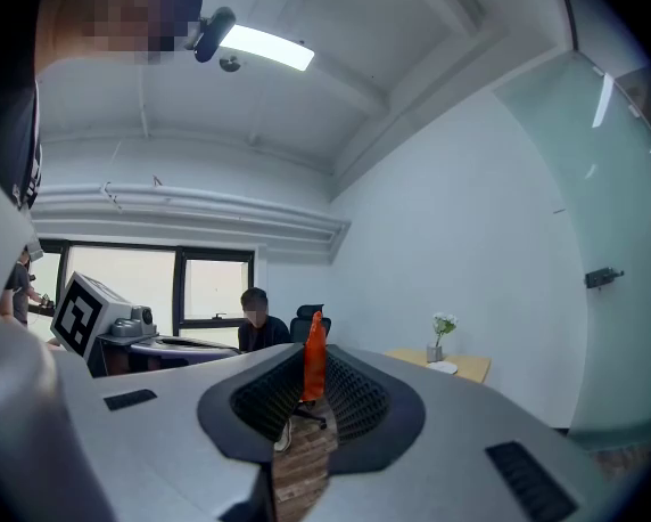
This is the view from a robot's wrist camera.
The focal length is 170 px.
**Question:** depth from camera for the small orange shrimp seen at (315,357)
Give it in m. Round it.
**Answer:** 0.1 m

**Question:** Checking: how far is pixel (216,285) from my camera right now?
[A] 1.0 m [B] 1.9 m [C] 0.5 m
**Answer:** [B]

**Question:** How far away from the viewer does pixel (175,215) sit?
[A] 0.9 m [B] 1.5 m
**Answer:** [B]

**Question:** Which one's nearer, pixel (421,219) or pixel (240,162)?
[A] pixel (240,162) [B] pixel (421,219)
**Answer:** [B]

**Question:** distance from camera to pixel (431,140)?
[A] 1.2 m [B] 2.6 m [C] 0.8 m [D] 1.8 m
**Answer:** [A]

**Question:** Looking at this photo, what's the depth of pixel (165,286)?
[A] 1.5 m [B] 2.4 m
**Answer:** [A]

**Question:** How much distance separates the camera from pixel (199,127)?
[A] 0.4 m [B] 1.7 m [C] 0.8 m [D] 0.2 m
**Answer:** [B]

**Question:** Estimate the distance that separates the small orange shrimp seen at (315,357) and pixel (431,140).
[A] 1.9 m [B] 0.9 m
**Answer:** [A]

